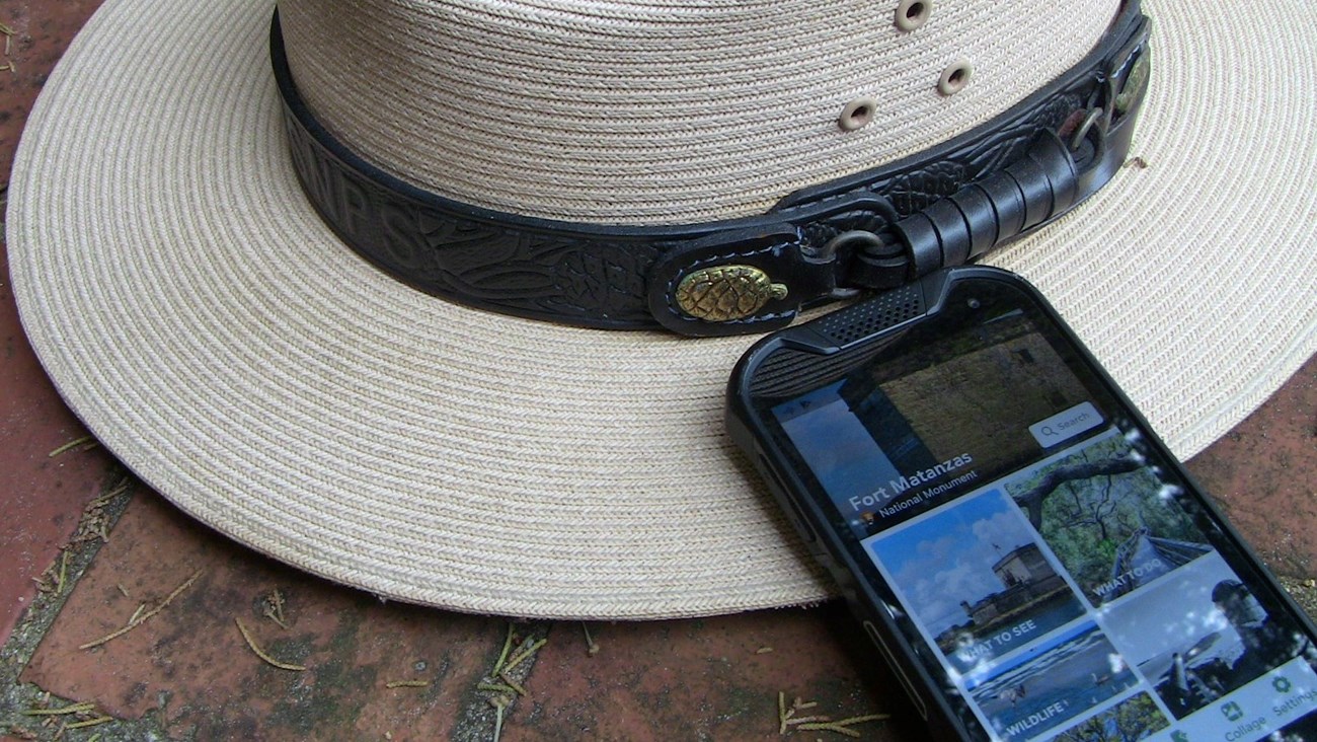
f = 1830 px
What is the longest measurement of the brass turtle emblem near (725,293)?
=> It comes to about 1.0 inches.
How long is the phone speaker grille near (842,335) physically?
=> Approximately 1.8 inches.
